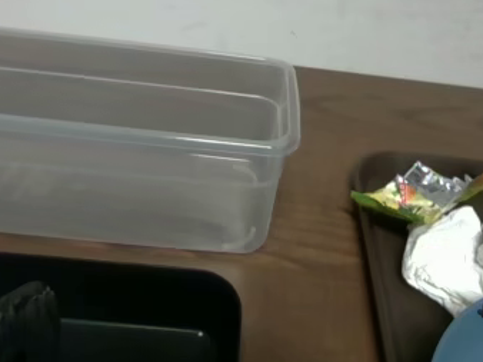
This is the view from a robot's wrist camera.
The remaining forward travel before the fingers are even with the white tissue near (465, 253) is 17.8 cm.
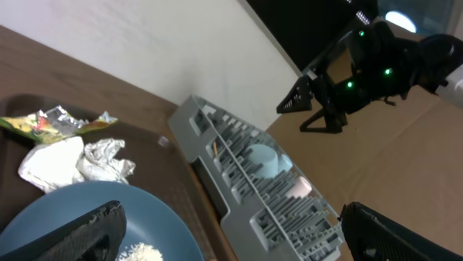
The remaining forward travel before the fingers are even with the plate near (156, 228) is 14.9 cm.
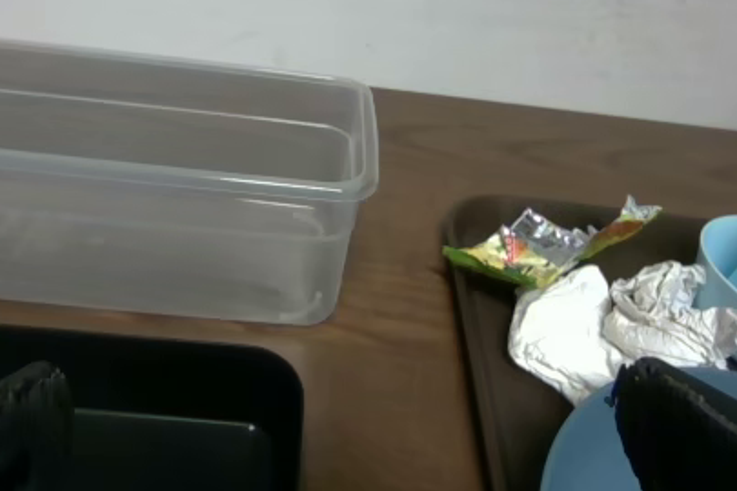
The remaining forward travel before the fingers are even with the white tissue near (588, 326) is 17.8 cm.
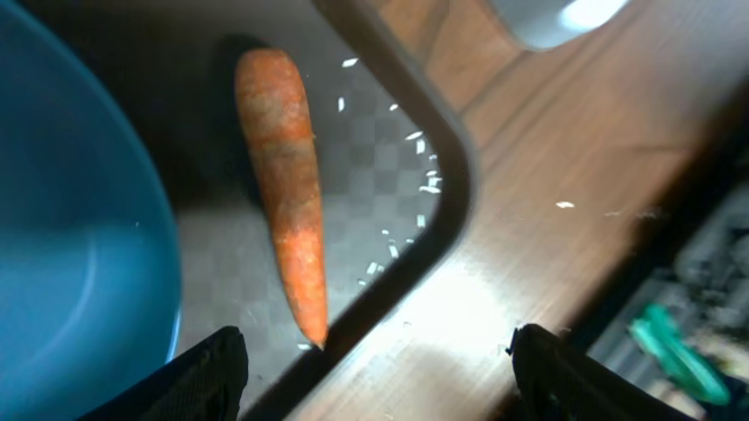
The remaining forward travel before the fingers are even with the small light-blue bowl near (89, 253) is 6.0 cm.
